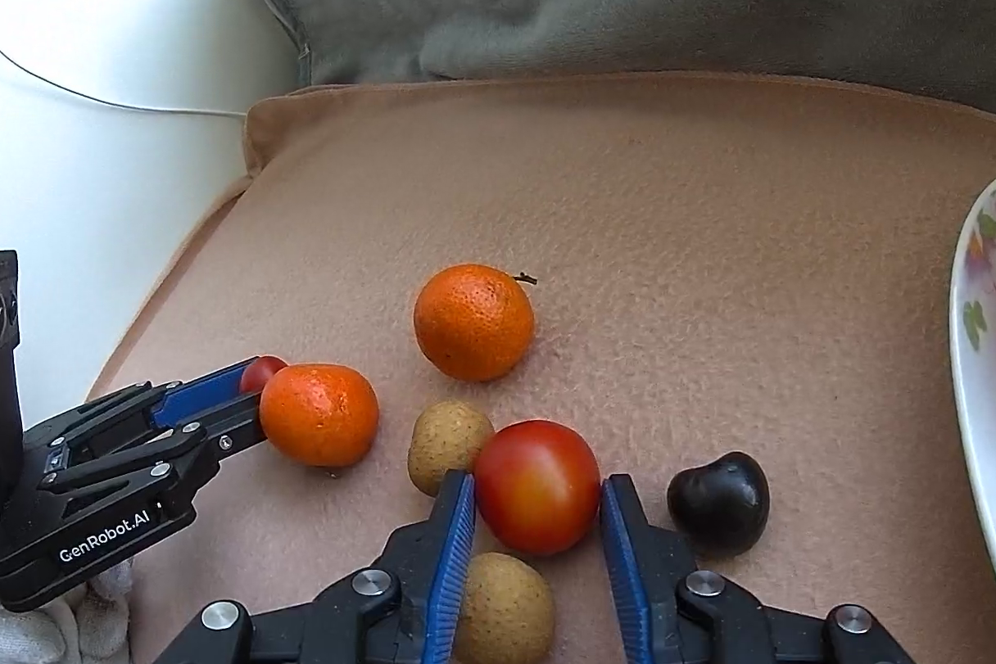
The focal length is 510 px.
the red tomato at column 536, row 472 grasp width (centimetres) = 3
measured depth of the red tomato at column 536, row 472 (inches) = 4
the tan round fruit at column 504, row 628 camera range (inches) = 4
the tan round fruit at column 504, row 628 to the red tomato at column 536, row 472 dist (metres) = 0.04
